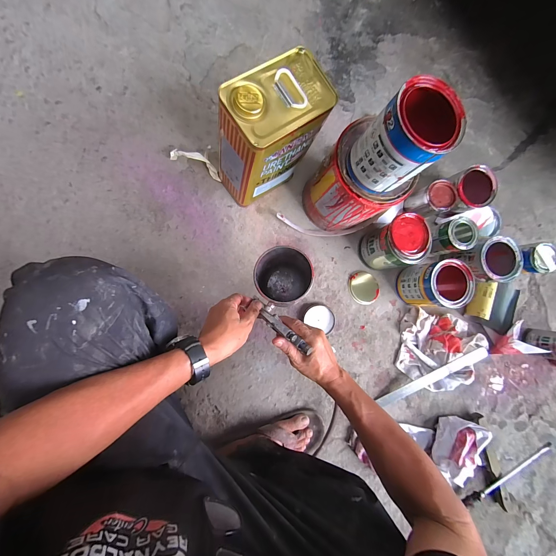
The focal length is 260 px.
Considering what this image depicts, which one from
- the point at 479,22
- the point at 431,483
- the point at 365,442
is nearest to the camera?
the point at 431,483

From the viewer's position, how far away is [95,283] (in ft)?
0.822

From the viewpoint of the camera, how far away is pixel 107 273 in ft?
0.884

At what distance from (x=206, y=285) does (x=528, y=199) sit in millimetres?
908

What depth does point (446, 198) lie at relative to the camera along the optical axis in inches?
23.00

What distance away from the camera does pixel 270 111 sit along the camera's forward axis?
14.77 inches

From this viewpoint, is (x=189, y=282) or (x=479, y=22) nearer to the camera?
(x=189, y=282)

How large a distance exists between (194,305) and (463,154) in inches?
31.87

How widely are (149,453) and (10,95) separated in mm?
809

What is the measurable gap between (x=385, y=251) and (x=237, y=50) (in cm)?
60.1

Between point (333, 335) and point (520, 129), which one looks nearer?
point (333, 335)

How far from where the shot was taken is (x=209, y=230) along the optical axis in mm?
600

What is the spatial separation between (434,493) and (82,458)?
401 mm

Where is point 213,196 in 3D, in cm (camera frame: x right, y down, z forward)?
(-15.2, -19.1, 59.9)

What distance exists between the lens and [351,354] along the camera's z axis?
62.3 cm

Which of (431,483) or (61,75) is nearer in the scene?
(431,483)

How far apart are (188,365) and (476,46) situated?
1.082 m

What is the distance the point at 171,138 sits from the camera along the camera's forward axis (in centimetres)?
59.0

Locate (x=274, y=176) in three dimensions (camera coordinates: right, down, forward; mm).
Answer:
(-7, -201, 503)

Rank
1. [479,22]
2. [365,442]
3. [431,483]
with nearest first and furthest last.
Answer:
[431,483]
[365,442]
[479,22]

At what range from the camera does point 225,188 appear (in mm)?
597

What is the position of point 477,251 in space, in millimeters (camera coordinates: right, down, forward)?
(443, -59, 565)

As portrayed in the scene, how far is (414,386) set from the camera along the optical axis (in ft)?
2.046
